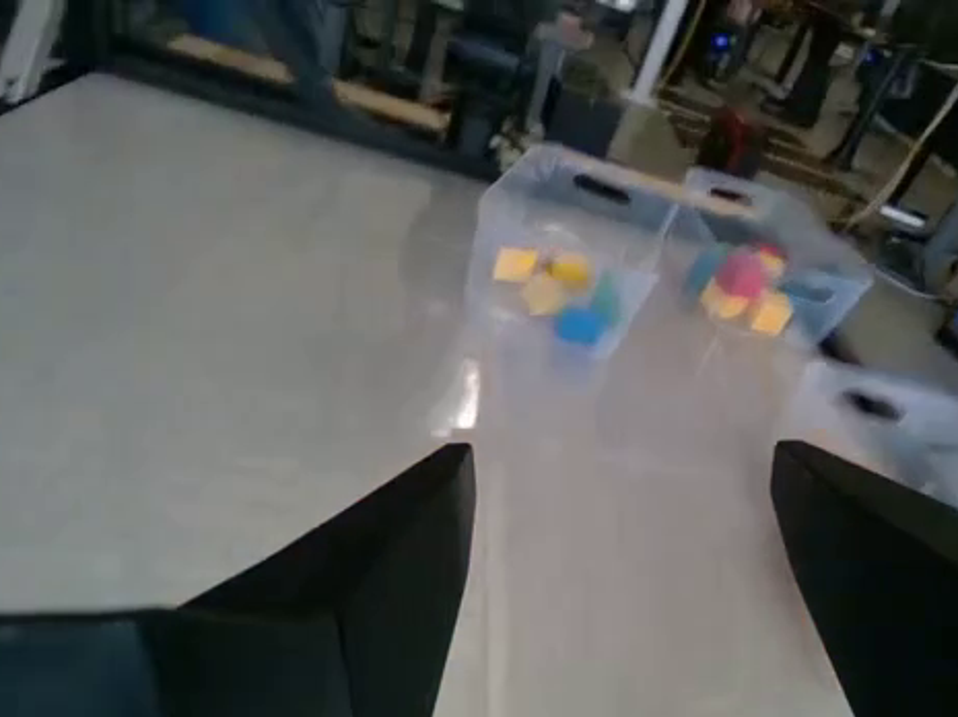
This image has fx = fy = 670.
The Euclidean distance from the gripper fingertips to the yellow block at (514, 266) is fifteen inches.
